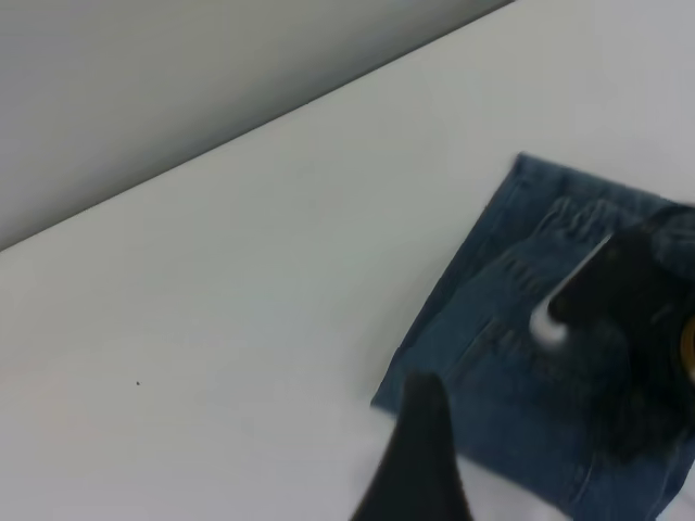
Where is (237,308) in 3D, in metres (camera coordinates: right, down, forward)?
(-0.083, 0.028, 0.467)

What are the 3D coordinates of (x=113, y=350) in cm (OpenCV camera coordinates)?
(-16.9, 5.7, 46.9)

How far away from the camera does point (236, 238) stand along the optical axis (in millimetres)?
490

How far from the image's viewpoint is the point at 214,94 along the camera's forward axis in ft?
1.689

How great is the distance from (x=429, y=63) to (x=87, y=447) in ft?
1.229

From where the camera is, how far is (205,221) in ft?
1.642

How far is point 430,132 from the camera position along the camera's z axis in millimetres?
499

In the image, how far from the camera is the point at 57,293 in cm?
49.4

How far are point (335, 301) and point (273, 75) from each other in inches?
7.73

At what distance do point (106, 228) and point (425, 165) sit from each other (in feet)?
0.805

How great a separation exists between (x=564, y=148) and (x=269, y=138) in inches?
8.69

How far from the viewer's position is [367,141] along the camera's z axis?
50.6cm

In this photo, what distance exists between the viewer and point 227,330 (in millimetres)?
461

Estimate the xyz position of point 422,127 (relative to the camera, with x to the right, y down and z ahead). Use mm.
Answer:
(51, -106, 502)

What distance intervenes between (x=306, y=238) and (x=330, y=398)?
0.389ft

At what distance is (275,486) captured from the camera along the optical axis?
0.418 meters

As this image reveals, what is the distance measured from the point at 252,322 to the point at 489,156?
0.207 metres

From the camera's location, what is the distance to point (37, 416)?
0.457 m
